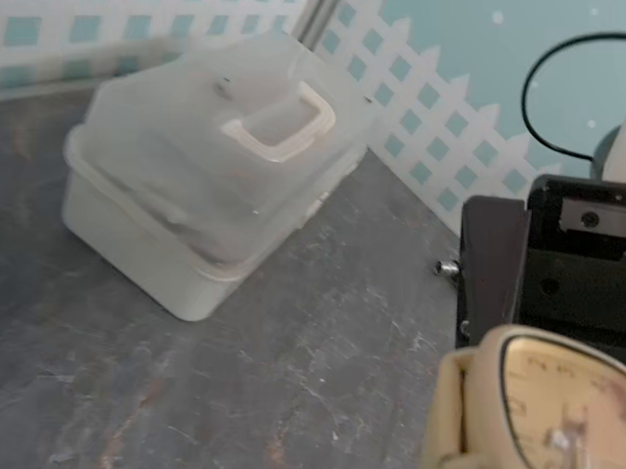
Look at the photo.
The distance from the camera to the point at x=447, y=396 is 8.8 centimetres.
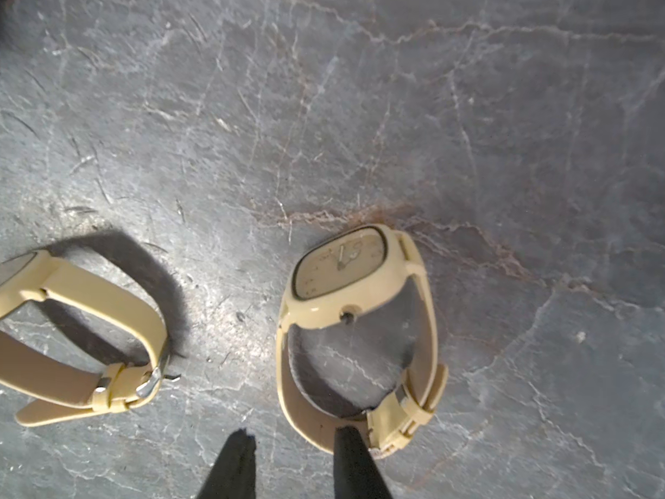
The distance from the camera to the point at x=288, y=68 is 10.6 centimetres.
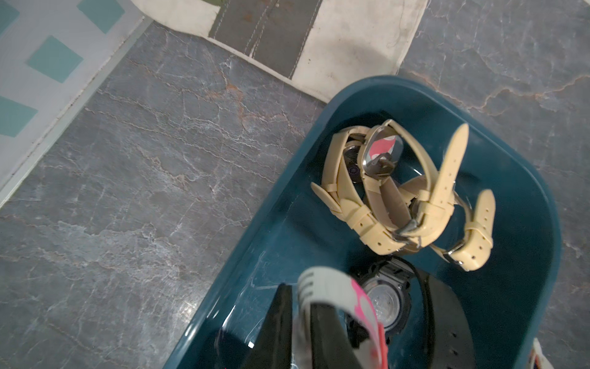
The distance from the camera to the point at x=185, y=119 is 17.2 centimetres.
